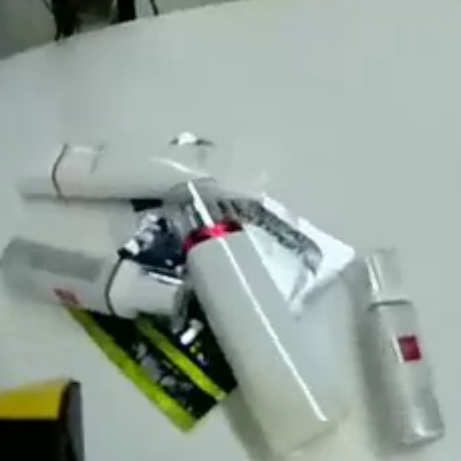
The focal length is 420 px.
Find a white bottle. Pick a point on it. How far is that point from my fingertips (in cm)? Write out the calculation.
Where the fingertips would meet: pixel (309, 364), depth: about 12.8 cm
White bottle: pixel (280, 367), depth: about 18.5 cm
Forward = object depth - fingertip depth = 18.5 - 12.8 = 5.7 cm
Right of the fingertips: about -0.8 cm
Down from the fingertips: about 2.6 cm
Distance = sqrt(forward^2 + right^2 + down^2) = sqrt(5.7^2 + (-0.8)^2 + 2.6^2) = 6.3 cm
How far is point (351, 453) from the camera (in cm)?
18.8
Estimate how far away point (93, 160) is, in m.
0.29
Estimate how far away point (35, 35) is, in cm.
148.4
